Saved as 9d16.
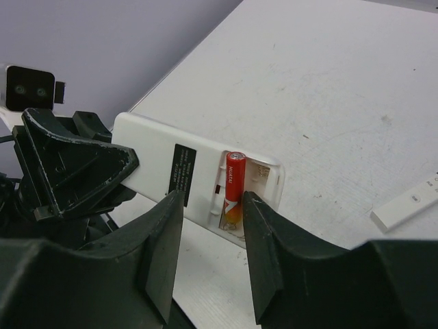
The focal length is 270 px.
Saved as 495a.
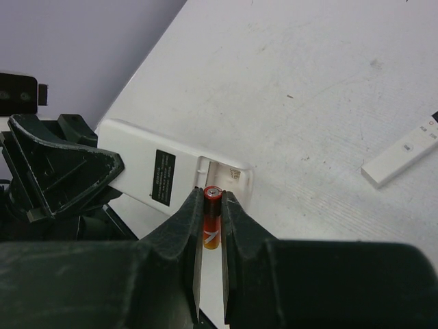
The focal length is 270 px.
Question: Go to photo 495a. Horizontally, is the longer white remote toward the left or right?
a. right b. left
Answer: a

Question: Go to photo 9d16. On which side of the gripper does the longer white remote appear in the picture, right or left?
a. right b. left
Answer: a

